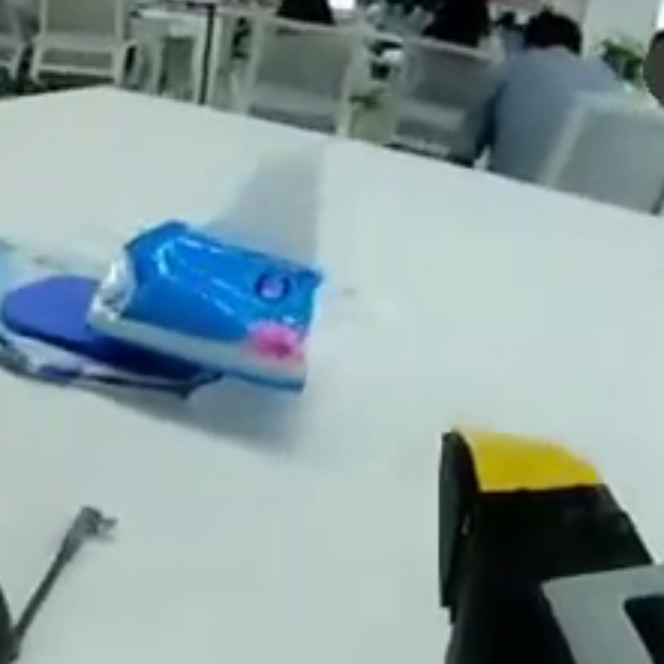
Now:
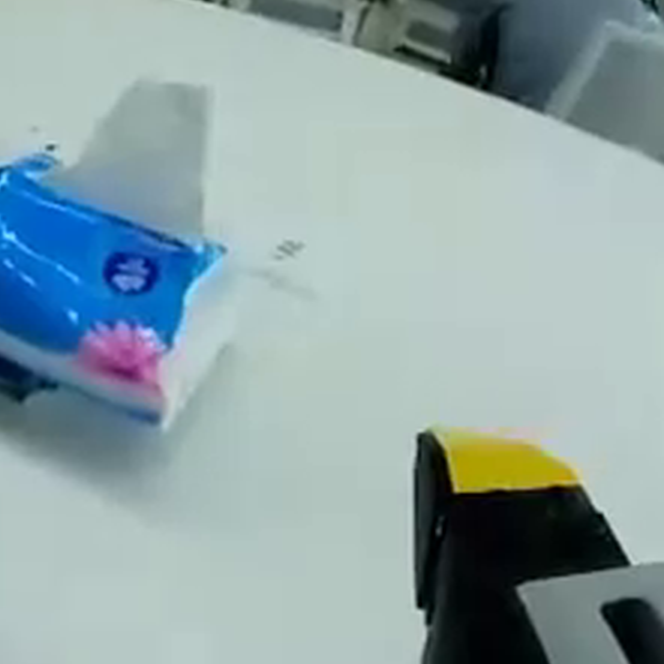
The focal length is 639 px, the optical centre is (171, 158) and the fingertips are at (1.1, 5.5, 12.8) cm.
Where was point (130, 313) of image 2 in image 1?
[277, 313]
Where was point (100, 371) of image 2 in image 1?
[263, 351]
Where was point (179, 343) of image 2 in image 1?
[311, 330]
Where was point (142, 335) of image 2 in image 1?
[288, 325]
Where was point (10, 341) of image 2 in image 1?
[193, 342]
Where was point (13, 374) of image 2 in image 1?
[183, 373]
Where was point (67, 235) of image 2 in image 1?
[226, 265]
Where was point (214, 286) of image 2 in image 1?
[323, 299]
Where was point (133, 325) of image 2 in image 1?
[280, 321]
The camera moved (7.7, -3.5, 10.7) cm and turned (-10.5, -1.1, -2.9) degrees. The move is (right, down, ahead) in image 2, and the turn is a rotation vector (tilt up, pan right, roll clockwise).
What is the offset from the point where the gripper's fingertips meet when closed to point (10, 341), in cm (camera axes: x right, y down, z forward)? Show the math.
In image 1: (193, 342)
Lens distortion: small
With the camera's turn undone = (193, 342) rotated by (10.5, 1.1, 2.9) degrees = (198, 222)
Shift in x = 198 - 10 = 188 px
Pixels from centre = 198 - 171 = 27 px
Depth = (focal length * move right - pixels from centre * move ahead) / shift = (639 * 7.7 - 27 * 10.7) / 188 = (4920.3 - 288.9) / 188 = 4631.4 / 188 = 24.6 cm
Right of the camera ≈ -6.5 cm
Down from the camera ≈ 7.4 cm
Offset = (right, down, depth) - fingertips = (-6.5, 7.4, 24.6) - (1.1, 5.5, 12.8) = (-7.6, 1.9, 11.8) cm
Is that point where the fingertips would close? no
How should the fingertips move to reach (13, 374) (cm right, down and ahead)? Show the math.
In image 1: (183, 373)
Lens distortion: large, but it mostly cancels out here
With the camera's turn undone = (183, 373) rotated by (10.5, 1.1, 2.9) degrees = (187, 250)
Shift in x = 187 - 13 = 174 px
Pixels from centre = 187 - 171 = 16 px
Depth = (focal length * move right - pixels from centre * move ahead) / shift = (639 * 7.7 - 16 * 10.7) / 174 = (4920.3 - 171.2) / 174 = 4749.1 / 174 = 27.3 cm
Right of the camera ≈ -7.2 cm
Down from the camera ≈ 9.8 cm
Offset = (right, down, depth) - fingertips = (-7.2, 9.8, 27.3) - (1.1, 5.5, 12.8) = (-8.3, 4.3, 14.5) cm
Is that point where the fingertips would close? no
